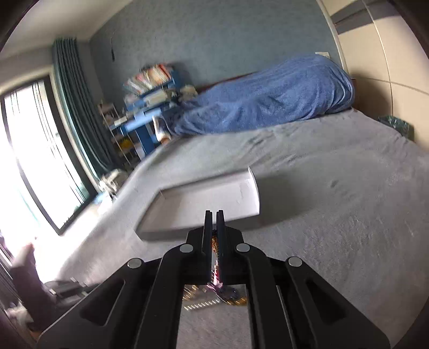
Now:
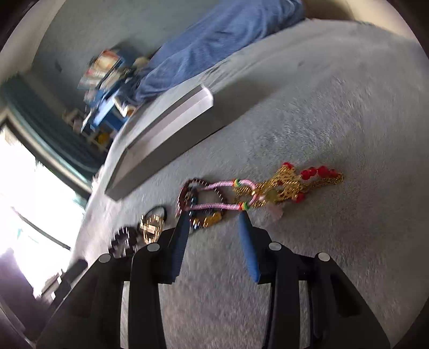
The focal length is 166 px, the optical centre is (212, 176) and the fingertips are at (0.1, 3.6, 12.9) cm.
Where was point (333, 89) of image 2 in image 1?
[346, 228]
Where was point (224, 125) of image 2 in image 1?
[260, 226]
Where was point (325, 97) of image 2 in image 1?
[338, 234]
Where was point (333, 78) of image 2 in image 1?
[351, 215]
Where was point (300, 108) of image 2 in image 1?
[318, 239]
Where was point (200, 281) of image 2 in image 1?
[220, 333]
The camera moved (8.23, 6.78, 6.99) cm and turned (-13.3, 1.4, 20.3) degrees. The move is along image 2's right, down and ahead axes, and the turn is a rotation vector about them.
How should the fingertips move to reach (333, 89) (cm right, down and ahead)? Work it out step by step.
Same point in image 1: (346, 228)
Lens distortion: too large to triangulate
Depth ≈ 15.0 cm
Right of the camera ≈ 15.8 cm
Down from the camera ≈ -11.4 cm
Offset = (right, down, depth) − fingertips = (15.8, -11.4, 15.0) − (0.1, 3.6, 12.9) = (15.7, -15.0, 2.1) cm
If I closed now, would that point be between the fingertips? no
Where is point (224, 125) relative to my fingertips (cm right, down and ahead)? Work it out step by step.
Same point in image 1: (260, 226)
Lens distortion: too large to triangulate
Depth ≈ 24.4 cm
Right of the camera ≈ 1.9 cm
Down from the camera ≈ -7.7 cm
Offset = (right, down, depth) − fingertips = (1.9, -7.7, 24.4) − (0.1, 3.6, 12.9) = (1.8, -11.3, 11.5) cm
If I closed now, would that point be between the fingertips? no
